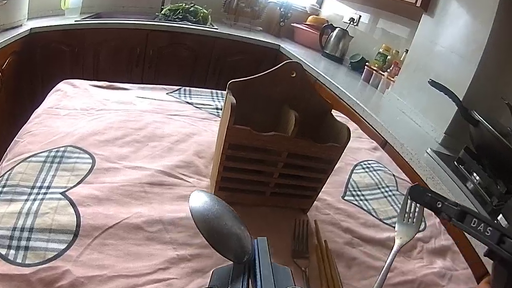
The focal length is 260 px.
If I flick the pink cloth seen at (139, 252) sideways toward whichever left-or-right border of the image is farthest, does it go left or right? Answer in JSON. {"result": "right"}
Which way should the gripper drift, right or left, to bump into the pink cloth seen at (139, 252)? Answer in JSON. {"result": "left"}
